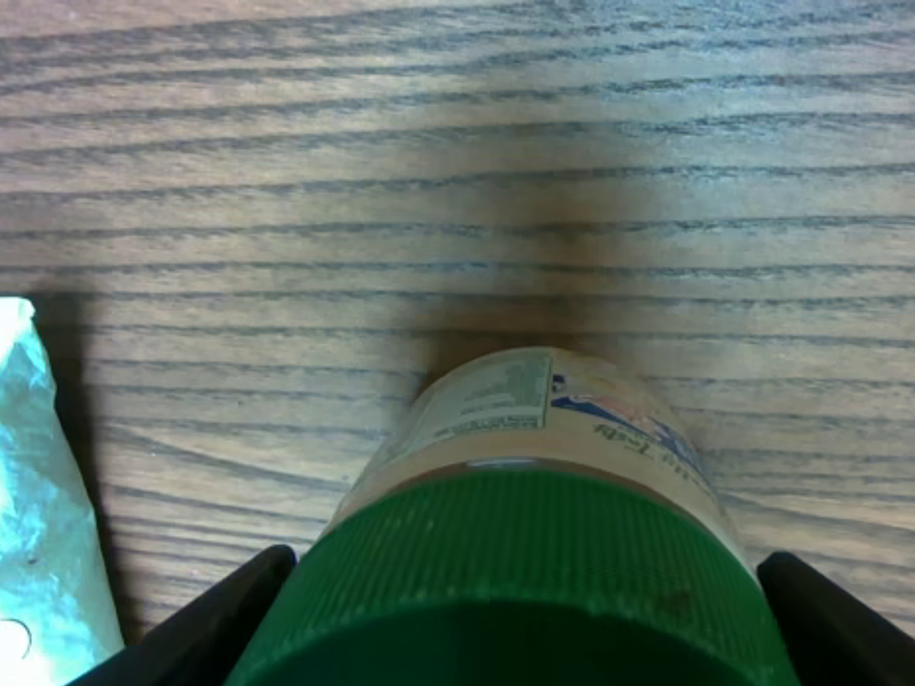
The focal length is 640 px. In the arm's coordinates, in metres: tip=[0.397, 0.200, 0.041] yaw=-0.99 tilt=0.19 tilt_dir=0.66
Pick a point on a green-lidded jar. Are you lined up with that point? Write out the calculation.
Green-lidded jar: pixel (524, 576)
Spot straight below the gripper: (551, 458)
Gap right in the image: about -0.001 m
Gap up in the image: about 0.020 m (measured in the arm's xy plane; from this camera angle, the point appears below the landing spot)
Image right, in the arm's axes = (cos(yaw), sin(yaw)) = (cos(-0.99), sin(-0.99)) = (0.549, -0.836)
Image up, in the arm's axes = (-sin(yaw), cos(yaw)) = (0.836, 0.549)
Move = gap right * image right + gap up * image up = -0.001 * (0.549, -0.836) + 0.020 * (0.836, 0.549) = (0.016, 0.012) m
Target = tip + move = (0.397, 0.200) + (0.016, 0.012) = (0.413, 0.212) m
Length of the move = sqrt(0.016^2 + 0.012^2) = 0.02000 m
Lined up (within 0.02 m)? 0.02000 >= 0.02, so no
